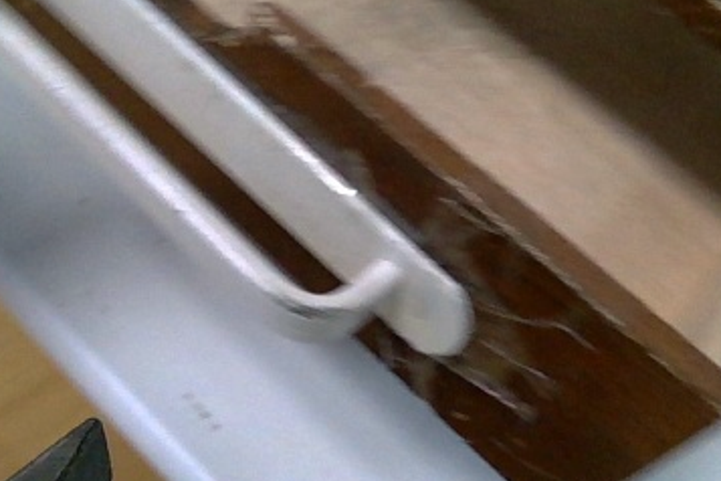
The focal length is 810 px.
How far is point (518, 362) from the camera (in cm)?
19.4
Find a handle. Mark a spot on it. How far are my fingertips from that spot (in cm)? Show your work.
Where the fingertips would meet: at (422, 441), depth ≈ 10.0 cm
Handle: at (388, 279), depth ≈ 19.7 cm
Ahead = object depth - fingertip depth = 19.7 - 10.0 = 9.7 cm
Right of the fingertips ≈ -0.1 cm
Down from the fingertips ≈ -1.8 cm
Distance = sqrt(ahead^2 + right^2 + down^2) = sqrt(9.7^2 + (-0.1)^2 + (-1.8)^2) = 9.9 cm
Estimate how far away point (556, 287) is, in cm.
17.3
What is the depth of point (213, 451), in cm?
32.9
